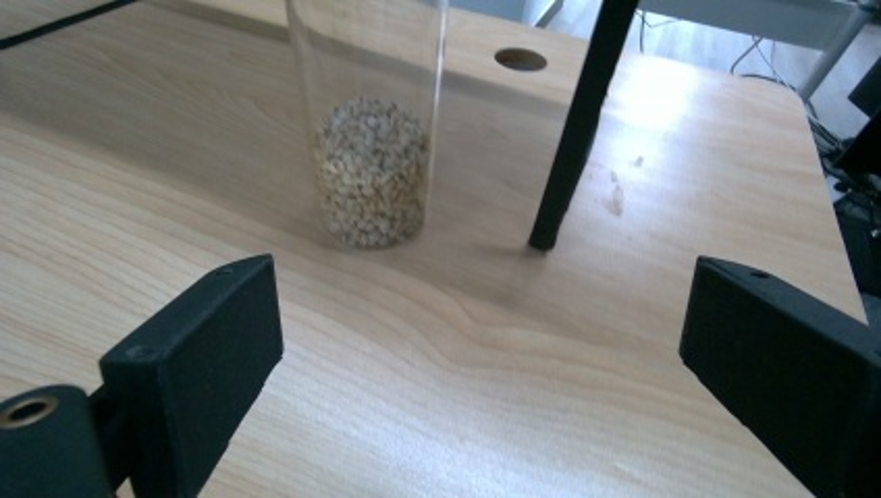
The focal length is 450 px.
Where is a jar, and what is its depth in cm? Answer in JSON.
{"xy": [368, 42], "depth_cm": 16.7}
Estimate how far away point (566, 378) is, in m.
0.21
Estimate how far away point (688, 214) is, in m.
0.29
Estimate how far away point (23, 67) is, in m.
0.35
